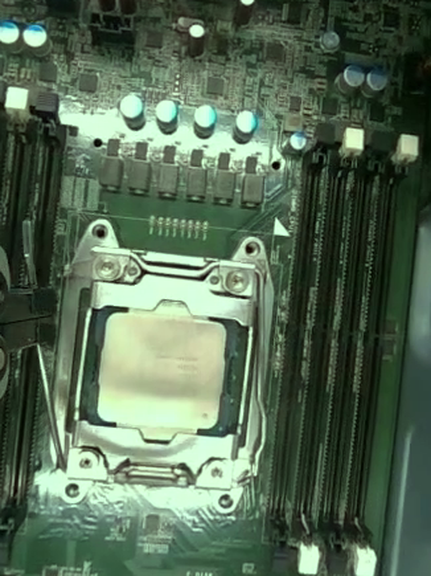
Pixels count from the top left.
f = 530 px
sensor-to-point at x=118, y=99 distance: 7.5 inches
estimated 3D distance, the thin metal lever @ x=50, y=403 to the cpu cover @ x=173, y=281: 2.4 inches
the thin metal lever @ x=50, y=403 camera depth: 7.5 inches
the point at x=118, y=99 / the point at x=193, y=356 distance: 3.8 inches
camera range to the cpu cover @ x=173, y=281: 7.4 inches
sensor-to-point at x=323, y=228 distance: 7.7 inches
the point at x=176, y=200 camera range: 7.6 inches
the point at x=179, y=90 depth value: 7.6 inches
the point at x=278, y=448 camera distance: 7.7 inches
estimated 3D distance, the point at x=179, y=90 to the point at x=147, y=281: 2.8 inches
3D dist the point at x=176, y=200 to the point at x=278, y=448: 3.9 inches
